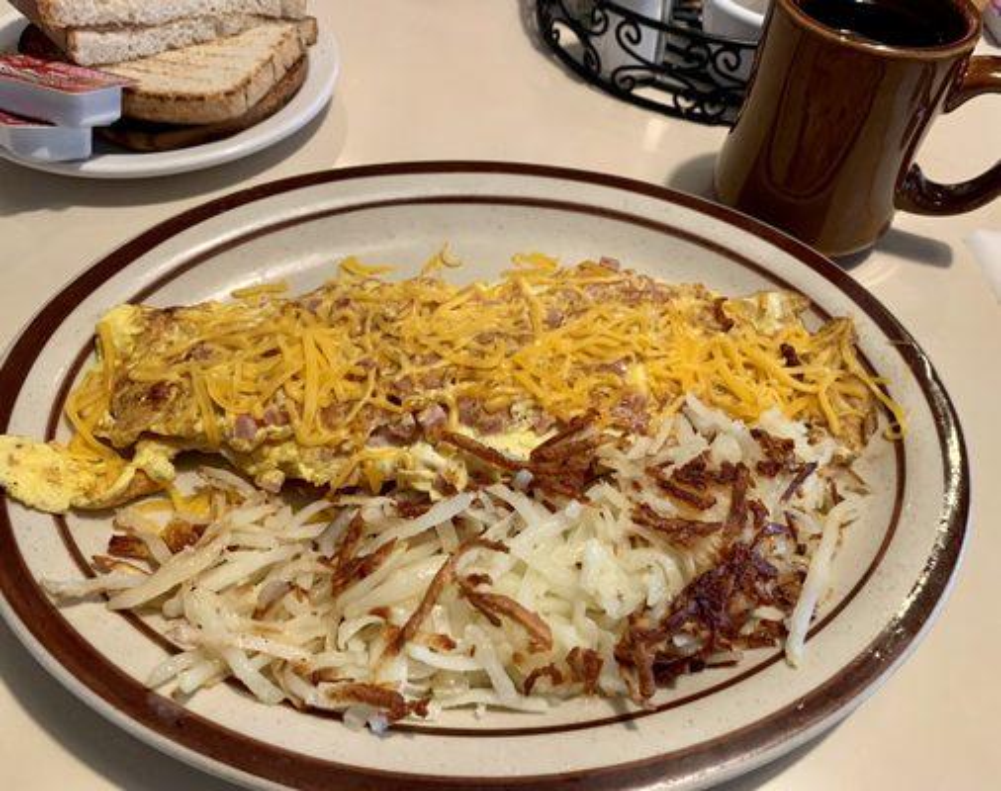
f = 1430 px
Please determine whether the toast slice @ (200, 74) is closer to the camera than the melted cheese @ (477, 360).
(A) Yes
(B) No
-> B
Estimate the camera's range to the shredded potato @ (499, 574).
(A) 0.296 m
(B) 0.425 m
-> B
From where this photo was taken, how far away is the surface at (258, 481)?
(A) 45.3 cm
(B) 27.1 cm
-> A
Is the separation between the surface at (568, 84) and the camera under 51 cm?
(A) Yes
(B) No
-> B
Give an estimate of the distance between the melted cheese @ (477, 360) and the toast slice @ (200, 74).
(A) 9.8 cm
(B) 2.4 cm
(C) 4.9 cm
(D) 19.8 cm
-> D
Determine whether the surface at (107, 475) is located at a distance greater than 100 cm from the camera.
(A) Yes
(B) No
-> B
